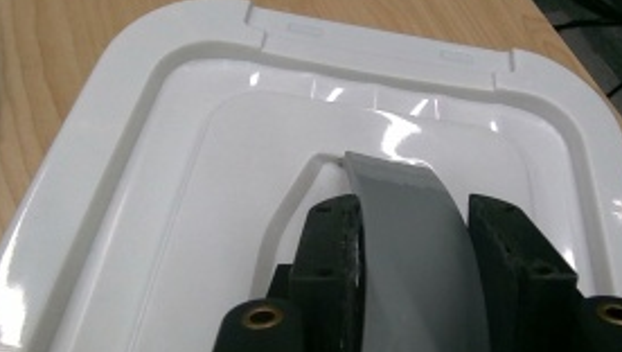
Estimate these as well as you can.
Tell me the distance from the viewpoint to the spot at pixel 341,253. Use mm.
=> 79 millimetres
quick q: the spot at pixel 406,348 farther from cam than the spot at pixel 600,3? (yes/no)
=> no
Give me the range from the camera to the spot at pixel 282,319. Use mm.
=> 67 millimetres
How far away from the viewer does the spot at pixel 334,328 sit, in mm?
=> 72 millimetres
